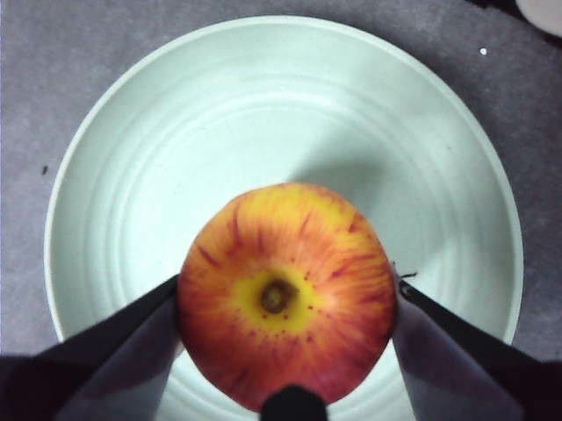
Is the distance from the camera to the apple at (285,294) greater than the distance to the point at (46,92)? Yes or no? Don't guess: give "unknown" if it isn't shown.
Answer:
No.
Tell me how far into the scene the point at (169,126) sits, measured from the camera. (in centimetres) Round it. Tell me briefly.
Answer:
Maybe 18 cm.
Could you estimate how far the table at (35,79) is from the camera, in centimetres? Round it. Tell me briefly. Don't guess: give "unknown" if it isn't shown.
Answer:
Maybe 21 cm.
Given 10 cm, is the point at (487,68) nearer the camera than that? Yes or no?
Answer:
No.
